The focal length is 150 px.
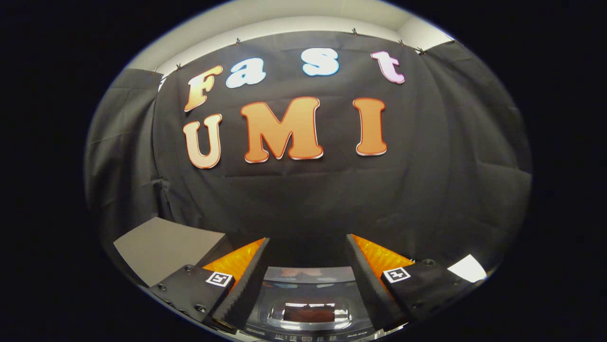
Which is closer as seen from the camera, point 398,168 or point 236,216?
point 398,168

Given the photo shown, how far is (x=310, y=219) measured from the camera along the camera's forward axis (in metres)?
0.745

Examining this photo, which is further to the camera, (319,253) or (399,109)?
(319,253)

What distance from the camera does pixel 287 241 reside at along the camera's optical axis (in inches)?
30.77

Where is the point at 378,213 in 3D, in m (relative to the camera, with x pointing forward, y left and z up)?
(0.738, -0.383, -0.246)

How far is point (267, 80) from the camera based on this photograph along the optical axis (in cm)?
61.2

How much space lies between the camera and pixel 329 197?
716 millimetres

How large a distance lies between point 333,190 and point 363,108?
0.473 m

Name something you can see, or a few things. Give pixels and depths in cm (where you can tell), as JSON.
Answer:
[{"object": "pale ceiling", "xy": [303, 11]}, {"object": "washing machine", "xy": [308, 285]}, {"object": "grey flat panel", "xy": [161, 249]}, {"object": "black cloth wall", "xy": [308, 199], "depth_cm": 72.1}]

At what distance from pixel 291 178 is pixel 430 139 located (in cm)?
81.6

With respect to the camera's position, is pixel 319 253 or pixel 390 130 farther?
pixel 319 253

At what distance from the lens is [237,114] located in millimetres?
644

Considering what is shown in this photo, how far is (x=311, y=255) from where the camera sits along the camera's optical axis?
802 millimetres

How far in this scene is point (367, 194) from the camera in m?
0.711

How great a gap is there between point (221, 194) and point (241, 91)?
63.9 centimetres

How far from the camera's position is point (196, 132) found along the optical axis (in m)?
0.662

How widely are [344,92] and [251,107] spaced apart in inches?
17.95

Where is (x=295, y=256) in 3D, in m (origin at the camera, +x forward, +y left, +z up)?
(0.807, 0.075, -0.584)
